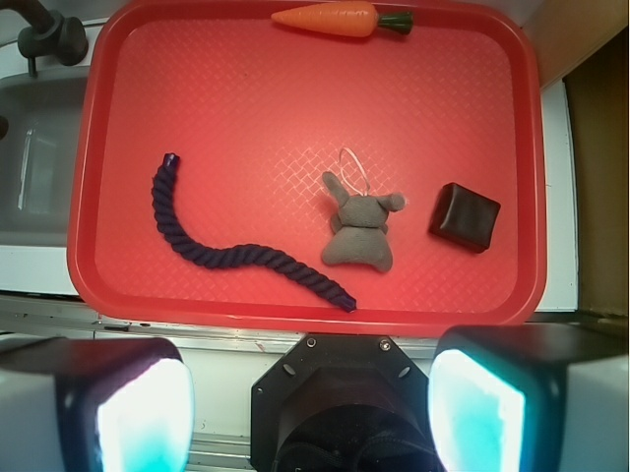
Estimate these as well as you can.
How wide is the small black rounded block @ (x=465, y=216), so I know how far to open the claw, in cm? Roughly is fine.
5 cm.
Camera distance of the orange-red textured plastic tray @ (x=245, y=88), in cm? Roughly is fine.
30 cm.
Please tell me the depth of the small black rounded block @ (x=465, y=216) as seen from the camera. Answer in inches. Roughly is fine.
10 in.
